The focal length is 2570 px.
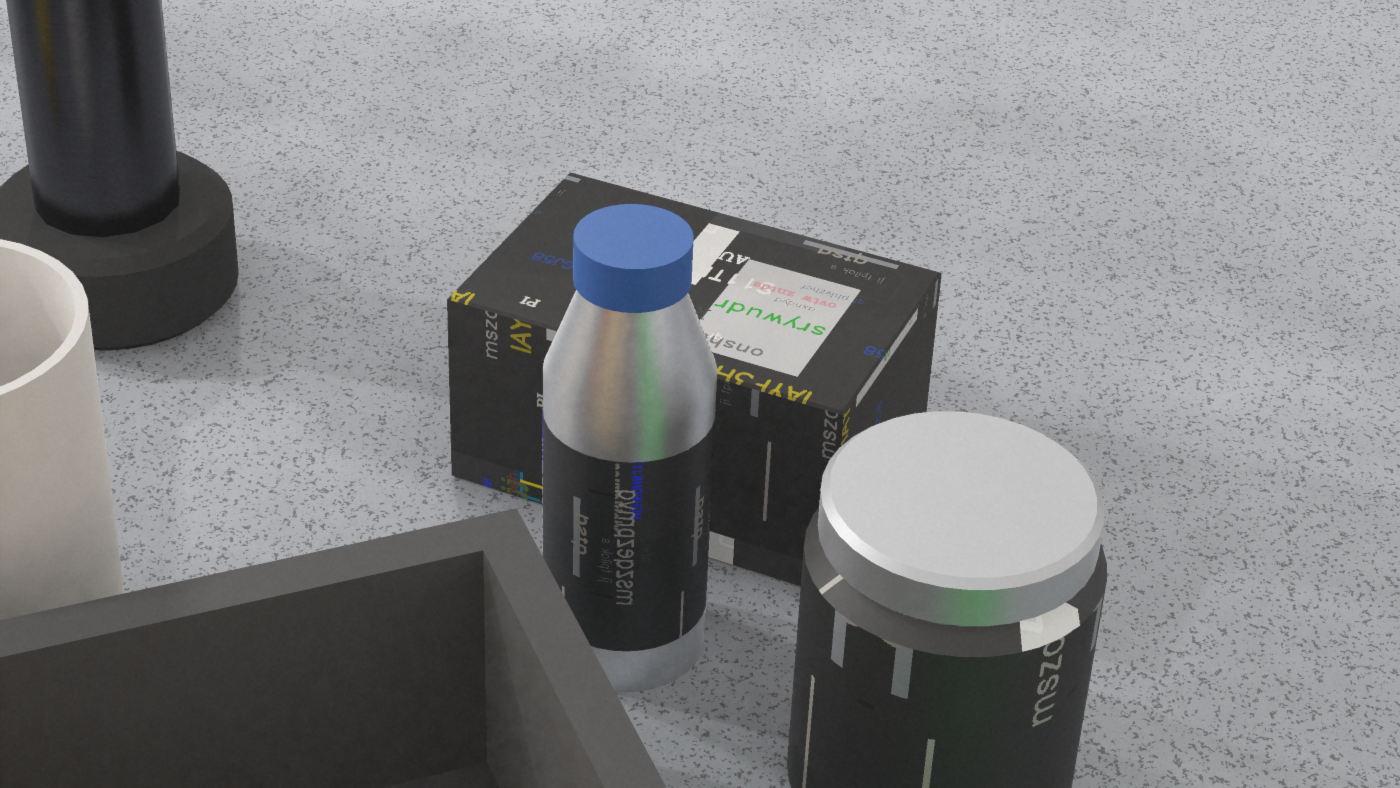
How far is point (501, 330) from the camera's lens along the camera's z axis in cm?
73.3

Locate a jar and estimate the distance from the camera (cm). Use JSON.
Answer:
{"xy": [947, 609], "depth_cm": 59.4}

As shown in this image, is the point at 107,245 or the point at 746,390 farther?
the point at 107,245

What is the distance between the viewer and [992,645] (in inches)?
23.58

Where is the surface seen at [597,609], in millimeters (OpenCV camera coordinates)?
(-27, 57, 684)

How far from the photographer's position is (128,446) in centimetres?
78.0

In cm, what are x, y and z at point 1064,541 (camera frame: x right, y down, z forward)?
(8.6, 3.5, 60.2)

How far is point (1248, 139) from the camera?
3.130ft

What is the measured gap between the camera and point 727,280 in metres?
0.747

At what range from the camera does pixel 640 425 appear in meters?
0.647

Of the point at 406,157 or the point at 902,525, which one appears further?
the point at 406,157

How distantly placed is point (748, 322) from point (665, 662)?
10.1 centimetres

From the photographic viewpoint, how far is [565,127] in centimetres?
94.3

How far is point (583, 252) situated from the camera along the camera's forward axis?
63.3 centimetres

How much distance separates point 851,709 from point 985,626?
43 mm

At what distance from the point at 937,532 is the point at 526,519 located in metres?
0.189

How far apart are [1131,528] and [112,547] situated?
29.7 cm

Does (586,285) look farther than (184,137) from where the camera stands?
No
